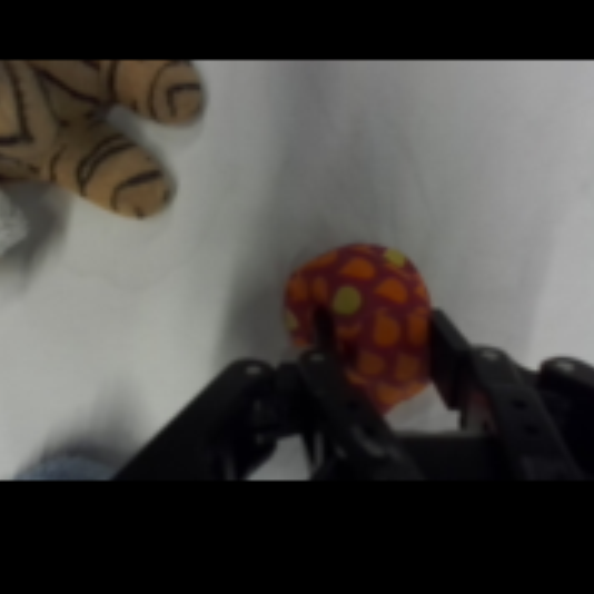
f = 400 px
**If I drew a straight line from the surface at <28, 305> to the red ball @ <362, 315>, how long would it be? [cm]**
13.8 cm

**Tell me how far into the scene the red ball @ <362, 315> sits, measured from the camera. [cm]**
14.1 cm

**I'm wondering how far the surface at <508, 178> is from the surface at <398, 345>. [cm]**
10.7 cm

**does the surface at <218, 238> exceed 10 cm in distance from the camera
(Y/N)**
Y

